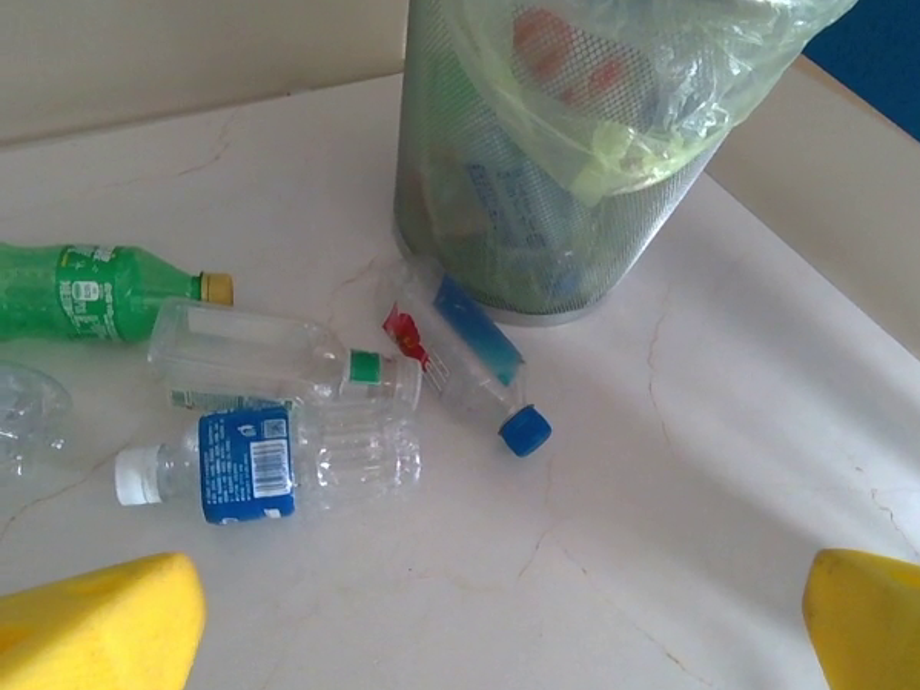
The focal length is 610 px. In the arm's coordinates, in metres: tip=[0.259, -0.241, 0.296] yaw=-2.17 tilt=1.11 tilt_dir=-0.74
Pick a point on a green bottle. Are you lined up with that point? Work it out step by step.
Green bottle: pixel (92, 291)
Spot straight below the gripper: below the image
Gap right in the image ≈ -0.190 m
Gap up in the image ≈ 0.219 m
Image right, in the arm's axes = (cos(yaw), sin(yaw)) = (cos(-2.17), sin(-2.17)) = (-0.564, -0.826)
Image up, in the arm's axes = (-sin(yaw), cos(yaw)) = (0.826, -0.564)
Move = gap right × image right + gap up × image up = -0.190 × (-0.564, -0.826) + 0.219 × (0.826, -0.564) = (0.288, 0.033) m
Goal = tip + move = (0.259, -0.241) + (0.288, 0.033) = (0.547, -0.208) m
Distance to move = √(0.288² + 0.033²) = 0.290 m
Lined up (within 0.02 m)? 0.290 ≥ 0.02, so no
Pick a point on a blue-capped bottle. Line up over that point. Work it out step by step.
Blue-capped bottle: pixel (469, 368)
Spot straight below the gripper: below the image
Gap right in the image ≈ 0.043 m
Gap up in the image ≈ 0.216 m
Image right, in the arm's axes = (cos(yaw), sin(yaw)) = (cos(-2.17), sin(-2.17)) = (-0.564, -0.826)
Image up, in the arm's axes = (-sin(yaw), cos(yaw)) = (0.826, -0.564)
Move = gap right × image right + gap up × image up = 0.043 × (-0.564, -0.826) + 0.216 × (0.826, -0.564) = (0.154, -0.157) m
Goal = tip + move = (0.259, -0.241) + (0.154, -0.157) = (0.413, -0.398) m
Distance to move = √(0.154² + (-0.157)²) = 0.220 m
Already lined up (within 0.02 m)? 0.220 ≥ 0.02, so no
